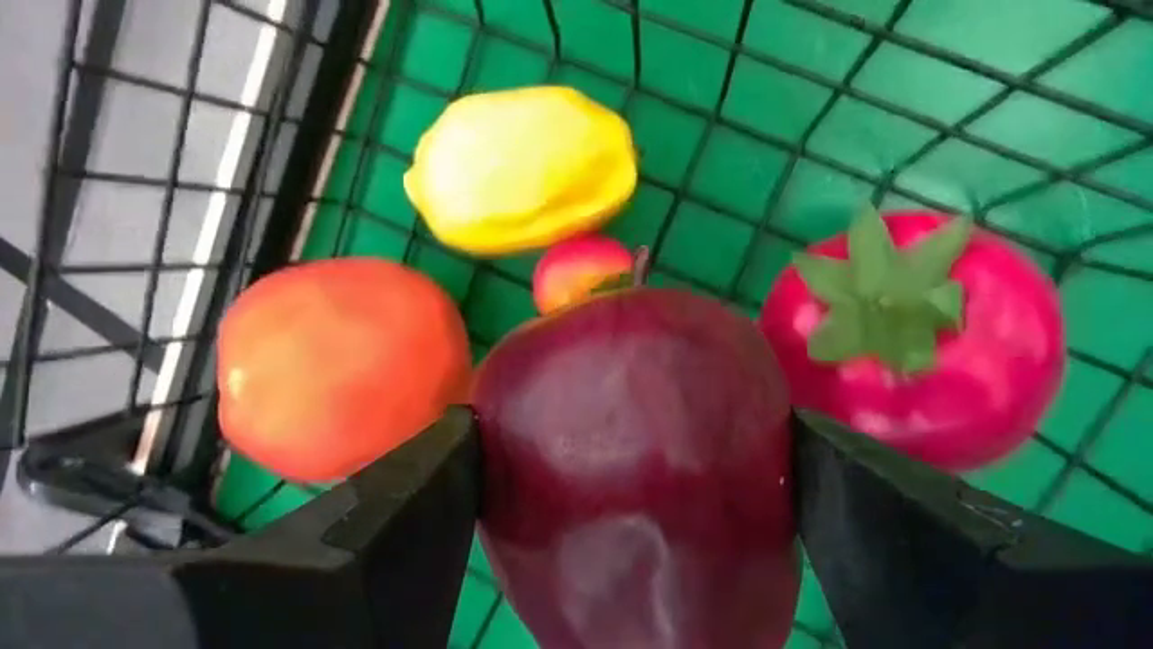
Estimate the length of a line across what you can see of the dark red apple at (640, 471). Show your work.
Real span ≈ 5.2 cm
Edges: (484, 480), (789, 463)
Apparent span = √((789 - 484)² + (480 - 463)²) = 305 px
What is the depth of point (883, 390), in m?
0.129
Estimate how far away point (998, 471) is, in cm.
18.7
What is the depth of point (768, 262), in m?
0.191
